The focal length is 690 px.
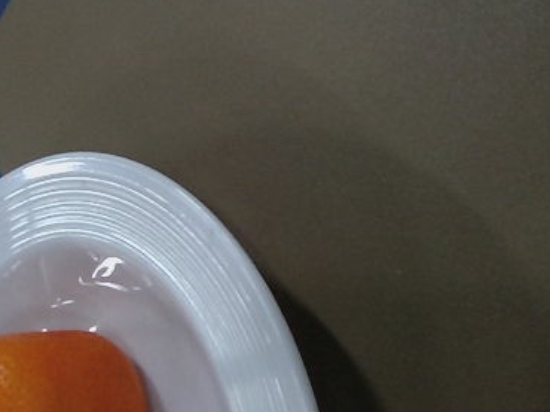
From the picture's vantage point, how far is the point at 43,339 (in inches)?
8.55

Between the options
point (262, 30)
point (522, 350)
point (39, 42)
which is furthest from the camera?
point (39, 42)

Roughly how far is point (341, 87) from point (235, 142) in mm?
43

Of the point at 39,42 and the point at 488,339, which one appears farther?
the point at 39,42

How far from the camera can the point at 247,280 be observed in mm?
184

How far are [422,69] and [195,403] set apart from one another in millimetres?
122

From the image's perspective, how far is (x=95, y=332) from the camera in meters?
0.239

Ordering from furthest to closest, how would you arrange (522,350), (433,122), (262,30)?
(262,30) > (433,122) > (522,350)

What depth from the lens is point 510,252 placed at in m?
0.180

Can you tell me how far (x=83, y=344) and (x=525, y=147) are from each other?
5.82 inches

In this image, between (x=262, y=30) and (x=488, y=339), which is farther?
(x=262, y=30)

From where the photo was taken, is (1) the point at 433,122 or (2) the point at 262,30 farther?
(2) the point at 262,30

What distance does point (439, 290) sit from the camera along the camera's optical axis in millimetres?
190

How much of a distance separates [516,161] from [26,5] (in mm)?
243

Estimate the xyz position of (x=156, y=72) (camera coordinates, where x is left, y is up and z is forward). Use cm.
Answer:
(4.6, 5.2, 26.3)

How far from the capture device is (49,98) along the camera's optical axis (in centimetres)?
30.0

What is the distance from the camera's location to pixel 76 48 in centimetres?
29.3

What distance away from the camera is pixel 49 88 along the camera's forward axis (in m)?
0.301

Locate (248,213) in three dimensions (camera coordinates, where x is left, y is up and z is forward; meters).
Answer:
(0.009, -0.002, 0.230)

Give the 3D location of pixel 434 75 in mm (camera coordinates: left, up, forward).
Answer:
(-45, 37, 198)

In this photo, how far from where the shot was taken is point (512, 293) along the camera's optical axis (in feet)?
0.587

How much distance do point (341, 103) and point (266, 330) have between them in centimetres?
7.7

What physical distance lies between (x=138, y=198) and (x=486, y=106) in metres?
0.106
